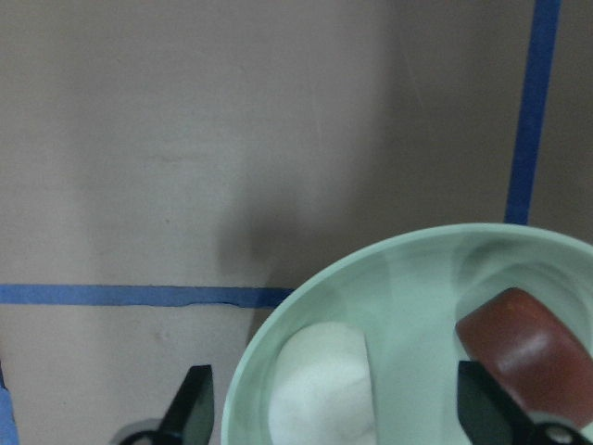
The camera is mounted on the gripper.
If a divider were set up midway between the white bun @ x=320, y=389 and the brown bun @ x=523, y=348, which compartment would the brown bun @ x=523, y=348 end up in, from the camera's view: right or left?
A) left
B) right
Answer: B
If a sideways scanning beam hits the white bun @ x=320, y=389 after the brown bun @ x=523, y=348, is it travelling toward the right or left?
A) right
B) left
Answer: B
